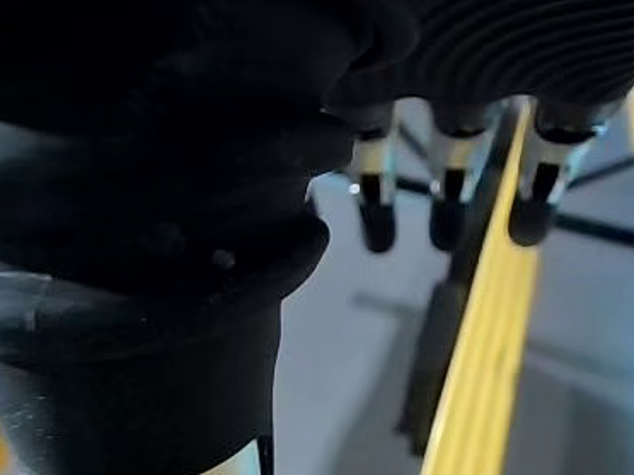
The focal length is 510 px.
distance from camera to the spot at (571, 111) ... 4in
camera depth of the spot at (2, 344) ... 2in
the spot at (338, 131) camera distance ... 3in
range to the spot at (478, 74) ... 4in
distance camera to the spot at (467, 28) ... 3in
range the spot at (152, 438) to the spot at (338, 131) ... 2in
